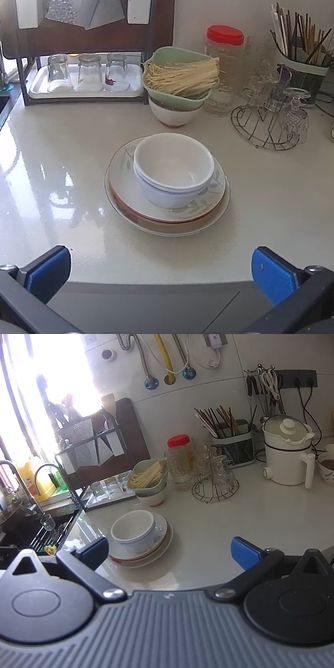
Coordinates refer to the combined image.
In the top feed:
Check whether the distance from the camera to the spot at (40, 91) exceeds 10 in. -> yes
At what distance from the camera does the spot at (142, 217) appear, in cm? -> Relative to the camera, the spot at (142, 217) sits at a depth of 43.2 cm.
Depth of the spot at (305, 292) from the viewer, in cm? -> In camera coordinates, the spot at (305, 292) has a depth of 7.9 cm.
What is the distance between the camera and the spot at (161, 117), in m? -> From the lens, the spot at (161, 117) is about 0.611 m away.
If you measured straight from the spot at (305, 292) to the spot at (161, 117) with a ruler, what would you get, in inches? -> Straight-line distance, the spot at (305, 292) to the spot at (161, 117): 21.7 in.
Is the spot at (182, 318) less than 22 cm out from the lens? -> no
